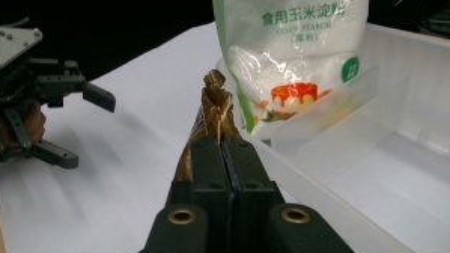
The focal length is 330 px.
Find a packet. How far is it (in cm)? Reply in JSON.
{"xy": [291, 3], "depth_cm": 28.2}
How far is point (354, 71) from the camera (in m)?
0.292
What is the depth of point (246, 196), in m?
0.077
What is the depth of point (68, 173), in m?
0.383
